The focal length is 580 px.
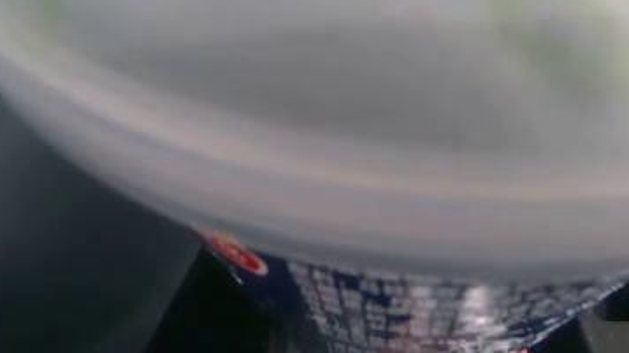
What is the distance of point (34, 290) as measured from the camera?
25.5 centimetres

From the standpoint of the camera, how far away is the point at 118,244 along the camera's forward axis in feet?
0.882

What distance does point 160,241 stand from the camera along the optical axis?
27.1 centimetres

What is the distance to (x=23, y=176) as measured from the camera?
0.282 meters

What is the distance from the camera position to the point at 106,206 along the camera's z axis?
0.279 metres

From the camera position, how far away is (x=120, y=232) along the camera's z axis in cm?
27.2
